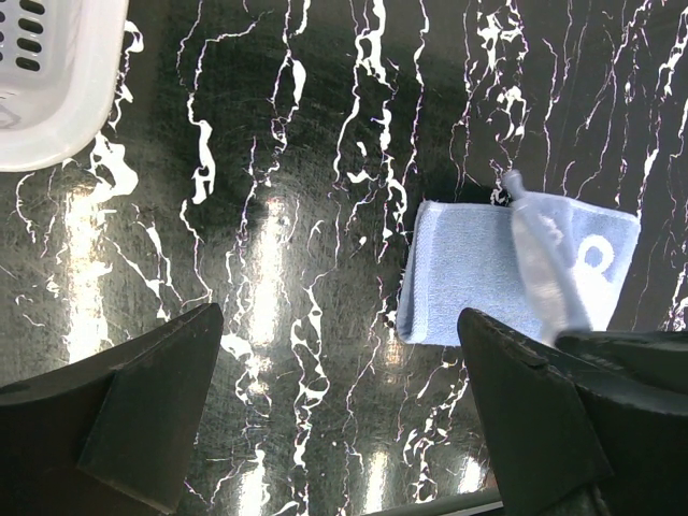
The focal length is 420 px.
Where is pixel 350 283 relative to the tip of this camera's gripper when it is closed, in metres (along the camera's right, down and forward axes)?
(0.006, -0.003, 0.178)

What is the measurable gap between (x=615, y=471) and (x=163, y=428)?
94mm

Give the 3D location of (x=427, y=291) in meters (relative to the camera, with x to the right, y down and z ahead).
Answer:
(0.066, 0.024, 0.341)

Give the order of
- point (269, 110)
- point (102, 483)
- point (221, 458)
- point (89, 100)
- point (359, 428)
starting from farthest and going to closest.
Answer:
point (359, 428) → point (221, 458) → point (269, 110) → point (89, 100) → point (102, 483)

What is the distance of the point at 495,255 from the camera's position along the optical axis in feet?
1.15

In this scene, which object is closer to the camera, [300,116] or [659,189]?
[300,116]

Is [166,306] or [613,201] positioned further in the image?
[613,201]

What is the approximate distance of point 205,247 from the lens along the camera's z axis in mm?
281

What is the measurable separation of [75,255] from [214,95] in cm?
13.0

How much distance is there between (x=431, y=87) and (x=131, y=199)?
0.23 m

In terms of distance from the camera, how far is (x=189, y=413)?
11.8 centimetres

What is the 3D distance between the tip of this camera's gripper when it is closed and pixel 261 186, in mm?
163

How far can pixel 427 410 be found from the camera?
15.20 inches

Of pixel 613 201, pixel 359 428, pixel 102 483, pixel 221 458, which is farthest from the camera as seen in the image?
pixel 613 201

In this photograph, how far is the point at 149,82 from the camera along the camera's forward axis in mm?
247

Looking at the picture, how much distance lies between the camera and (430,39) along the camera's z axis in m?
0.30

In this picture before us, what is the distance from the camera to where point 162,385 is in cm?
9.9

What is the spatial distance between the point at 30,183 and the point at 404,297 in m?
0.26

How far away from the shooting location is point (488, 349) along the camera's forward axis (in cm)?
12.0

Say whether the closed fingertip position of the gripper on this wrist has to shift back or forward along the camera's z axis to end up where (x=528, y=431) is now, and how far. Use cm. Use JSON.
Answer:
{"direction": "back", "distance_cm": 5.5}

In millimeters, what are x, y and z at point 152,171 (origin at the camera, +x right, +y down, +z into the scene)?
(-120, -56, 258)

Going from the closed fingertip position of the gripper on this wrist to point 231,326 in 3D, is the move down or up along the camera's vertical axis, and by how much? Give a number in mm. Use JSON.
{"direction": "down", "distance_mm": 27}

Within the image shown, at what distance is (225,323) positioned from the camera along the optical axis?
0.30 meters

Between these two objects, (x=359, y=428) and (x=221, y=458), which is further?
(x=359, y=428)

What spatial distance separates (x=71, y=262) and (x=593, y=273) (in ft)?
1.41

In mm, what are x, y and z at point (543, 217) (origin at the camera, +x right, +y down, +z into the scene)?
(164, -37, 345)

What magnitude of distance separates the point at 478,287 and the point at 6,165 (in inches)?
12.43
